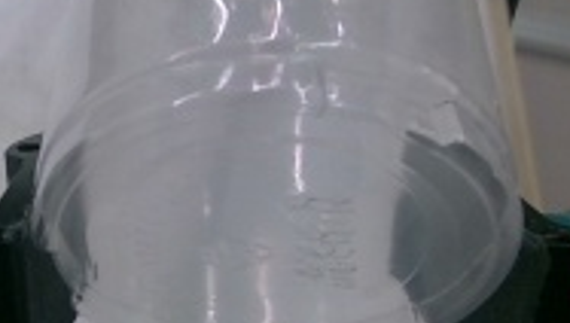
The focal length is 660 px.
Prompt: How far away from the viewer does the surface at (74,242) sit (meters)?
Response: 0.084m

Prompt: If I'm looking through this camera, how far away is the surface at (559,263) (meters)?
Response: 0.084m

Prompt: distance from camera to the surface at (123,242) (meters)?
Response: 0.085m

